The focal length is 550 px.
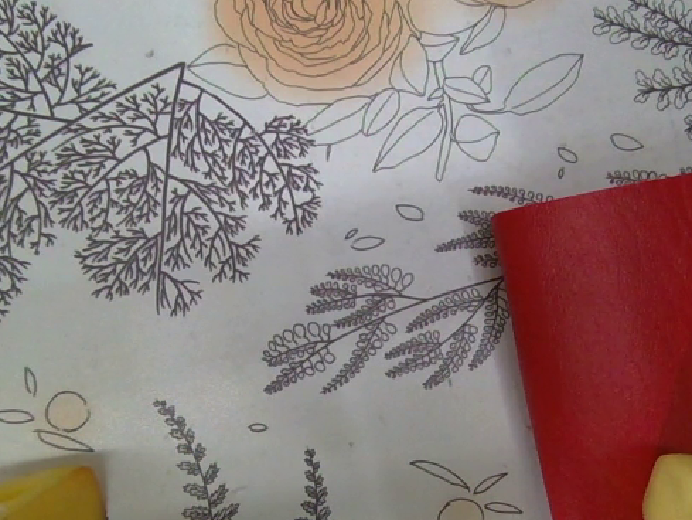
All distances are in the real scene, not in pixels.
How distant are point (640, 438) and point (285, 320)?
0.066 metres

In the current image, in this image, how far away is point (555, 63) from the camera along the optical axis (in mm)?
114

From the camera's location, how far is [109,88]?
0.352 ft

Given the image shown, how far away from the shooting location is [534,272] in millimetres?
97

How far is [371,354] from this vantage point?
0.102 m

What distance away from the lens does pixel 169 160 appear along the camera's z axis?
106 millimetres

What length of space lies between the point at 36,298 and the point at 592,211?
3.95 inches

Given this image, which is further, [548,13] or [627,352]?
[548,13]

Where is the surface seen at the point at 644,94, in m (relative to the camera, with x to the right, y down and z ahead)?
(0.062, -0.035, 0.114)

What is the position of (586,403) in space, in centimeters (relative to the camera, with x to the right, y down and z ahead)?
(4.2, 2.5, 9.3)

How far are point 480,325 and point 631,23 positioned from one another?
0.073 m

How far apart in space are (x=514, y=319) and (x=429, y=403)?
0.022 meters

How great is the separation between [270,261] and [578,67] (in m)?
0.075

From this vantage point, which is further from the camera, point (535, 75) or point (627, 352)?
point (535, 75)

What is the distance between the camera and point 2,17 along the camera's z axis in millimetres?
108

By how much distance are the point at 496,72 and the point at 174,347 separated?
8.3 centimetres

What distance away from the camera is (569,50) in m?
0.115

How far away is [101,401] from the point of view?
9.8 cm

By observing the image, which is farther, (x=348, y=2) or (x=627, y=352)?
(x=348, y=2)

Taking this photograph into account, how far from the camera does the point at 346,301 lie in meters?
0.104

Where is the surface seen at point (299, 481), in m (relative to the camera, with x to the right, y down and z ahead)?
(-0.008, 0.040, 0.098)
